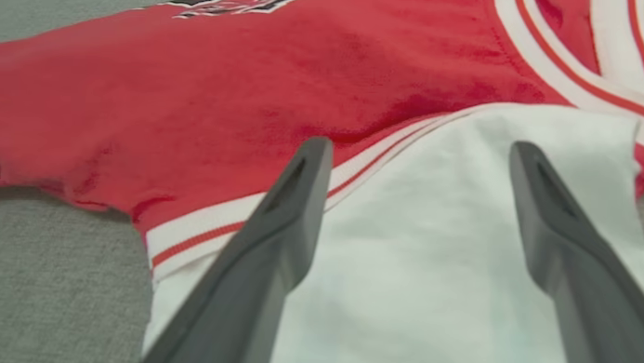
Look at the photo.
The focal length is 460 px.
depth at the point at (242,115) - 0.165 m
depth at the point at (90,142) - 0.173 m
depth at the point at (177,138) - 0.166 m
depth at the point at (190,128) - 0.167 m
